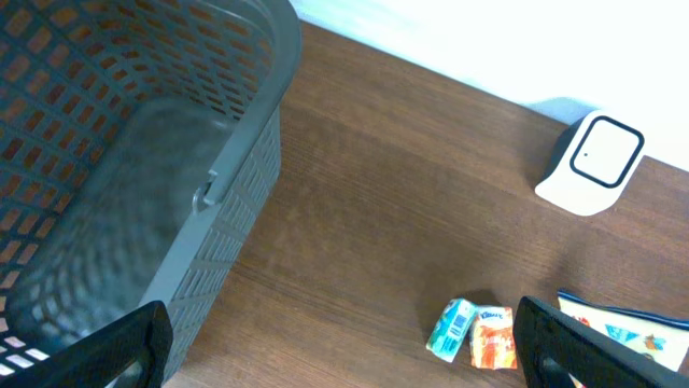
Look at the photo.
Who is nearer to the camera, pixel (x=284, y=260) or pixel (x=624, y=355)?
Answer:
Pixel (x=624, y=355).
Estimate how far from the lens pixel (x=432, y=101) is. Report lengths in cm.
Answer:
57.1 cm.
Would pixel (x=8, y=142) be farther from the viewpoint than pixel (x=271, y=201)?
Answer:
Nope.
Quick one: depth of pixel (x=405, y=186), in cm?
Answer:
53.2 cm.
Give me the depth of pixel (x=331, y=171). Report lengths in cm.
Answer:
53.3 cm.
So how far is pixel (x=432, y=101) from pixel (x=624, y=355), in cm?
Answer:
54.6 cm.
